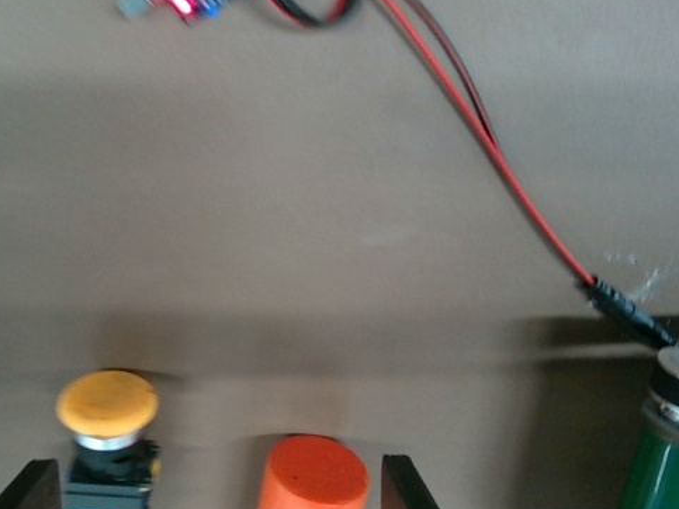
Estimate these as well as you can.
axial distance tip to the orange cylinder:
63 millimetres
side shift to align with the yellow button at (x=111, y=402):
50 millimetres left
the orange cylinder alignment move from the gripper's centerline:
34 millimetres right, 40 millimetres down
approach-axis distance from fingertips to the yellow button at (x=111, y=402):
58 millimetres
